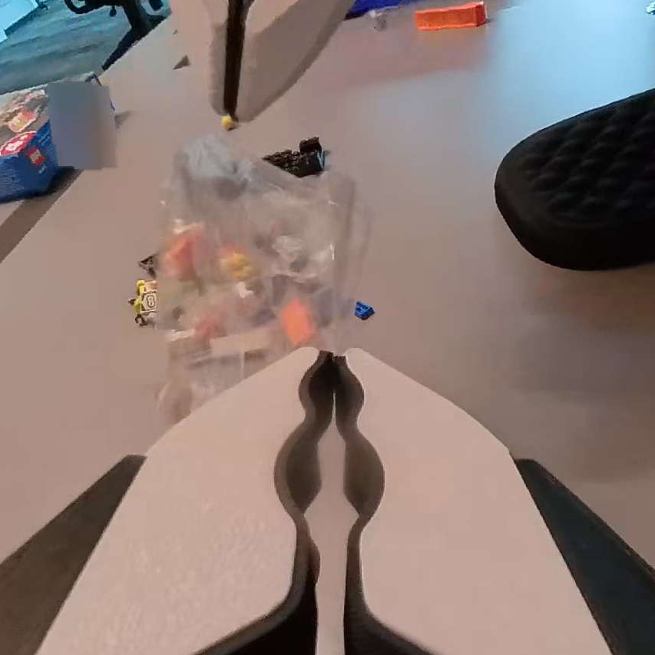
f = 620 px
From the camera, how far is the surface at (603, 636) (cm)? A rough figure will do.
6 centimeters.

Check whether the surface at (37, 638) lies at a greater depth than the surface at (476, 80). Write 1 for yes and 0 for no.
0

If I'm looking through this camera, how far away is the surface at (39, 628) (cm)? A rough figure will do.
7 centimeters.

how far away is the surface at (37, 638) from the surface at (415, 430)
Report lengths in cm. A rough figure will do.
6 centimeters.

